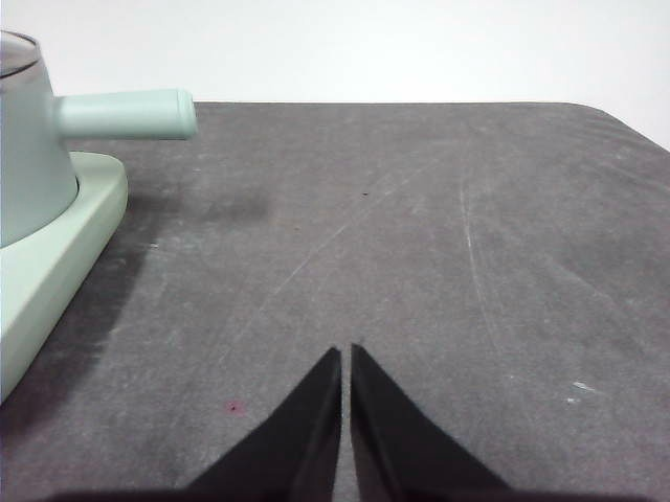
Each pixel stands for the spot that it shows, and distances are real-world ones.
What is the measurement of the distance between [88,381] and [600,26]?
2.447ft

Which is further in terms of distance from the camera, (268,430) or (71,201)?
(71,201)

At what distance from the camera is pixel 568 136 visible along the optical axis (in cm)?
60.6

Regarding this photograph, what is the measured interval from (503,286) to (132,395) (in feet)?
0.82

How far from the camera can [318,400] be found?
0.09 m

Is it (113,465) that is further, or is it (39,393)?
(39,393)

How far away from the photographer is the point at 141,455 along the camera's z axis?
8.83 inches

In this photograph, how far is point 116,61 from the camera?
0.64 meters

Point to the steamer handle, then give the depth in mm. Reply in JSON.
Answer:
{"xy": [127, 112], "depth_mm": 288}

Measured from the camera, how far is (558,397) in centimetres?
26.0

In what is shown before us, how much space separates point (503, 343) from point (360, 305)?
93 mm

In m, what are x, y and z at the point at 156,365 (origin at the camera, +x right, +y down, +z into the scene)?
(-0.107, 0.066, 0.271)

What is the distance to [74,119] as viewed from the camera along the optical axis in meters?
0.28

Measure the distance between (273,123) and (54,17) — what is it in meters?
0.31

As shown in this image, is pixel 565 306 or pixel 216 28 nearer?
pixel 565 306

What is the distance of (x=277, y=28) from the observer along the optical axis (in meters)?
0.64

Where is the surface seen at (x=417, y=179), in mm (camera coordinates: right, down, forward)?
(76, -73, 487)

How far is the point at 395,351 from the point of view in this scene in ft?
0.93
